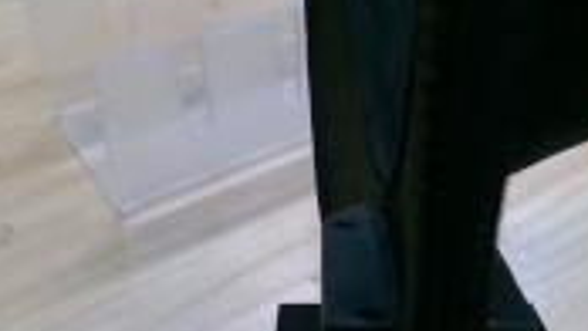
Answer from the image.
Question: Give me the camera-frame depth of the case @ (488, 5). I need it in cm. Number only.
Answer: 5

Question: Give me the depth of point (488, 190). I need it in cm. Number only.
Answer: 6

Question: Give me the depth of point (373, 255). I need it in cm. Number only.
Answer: 10

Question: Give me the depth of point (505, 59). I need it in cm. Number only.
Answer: 5

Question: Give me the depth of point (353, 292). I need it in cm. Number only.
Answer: 9

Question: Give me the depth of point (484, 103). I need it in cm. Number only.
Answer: 5

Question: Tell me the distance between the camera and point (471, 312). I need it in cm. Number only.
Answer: 6

